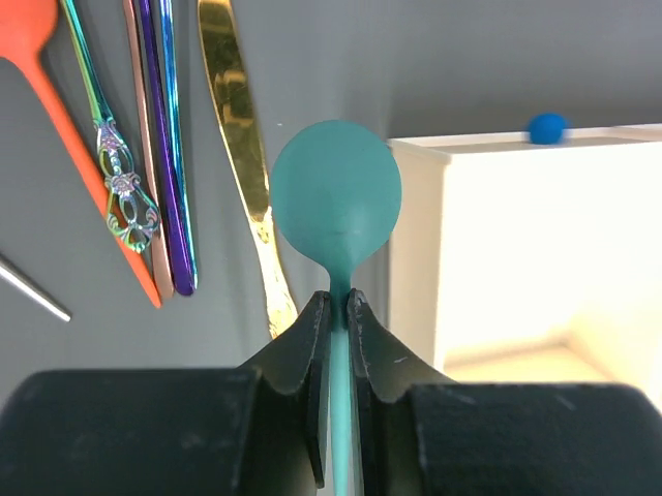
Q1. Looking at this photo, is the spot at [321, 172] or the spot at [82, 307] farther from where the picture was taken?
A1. Looks like the spot at [82, 307].

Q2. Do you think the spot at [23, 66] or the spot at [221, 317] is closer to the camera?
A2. The spot at [23, 66] is nearer the lens.

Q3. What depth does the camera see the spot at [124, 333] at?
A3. Roughly 23.3 centimeters.

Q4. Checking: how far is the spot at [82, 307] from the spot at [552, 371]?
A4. I get 31.0 centimeters.

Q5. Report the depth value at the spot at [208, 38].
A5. The spot at [208, 38] sits about 18.9 centimeters away.

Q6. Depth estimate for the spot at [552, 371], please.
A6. The camera is 28.9 centimeters from the spot at [552, 371].

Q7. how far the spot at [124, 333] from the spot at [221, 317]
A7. 5.6 centimeters or so.

